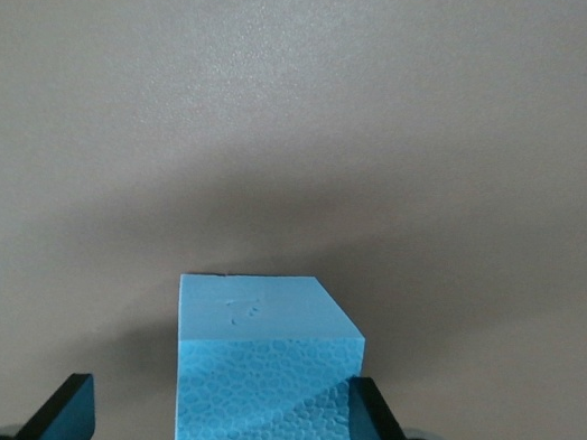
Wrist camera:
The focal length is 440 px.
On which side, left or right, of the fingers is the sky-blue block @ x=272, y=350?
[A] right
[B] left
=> [A]
